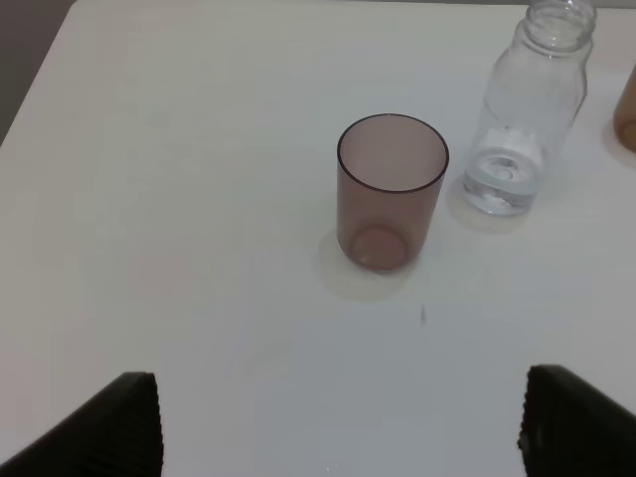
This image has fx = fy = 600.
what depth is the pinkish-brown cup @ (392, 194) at About 13.3 inches from the camera.
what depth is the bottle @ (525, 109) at About 15.4 inches from the camera.
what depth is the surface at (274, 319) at About 15.4 inches from the camera.
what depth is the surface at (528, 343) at About 15.0 inches from the camera.
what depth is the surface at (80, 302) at About 15.8 inches from the camera.
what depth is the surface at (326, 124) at About 20.4 inches from the camera.
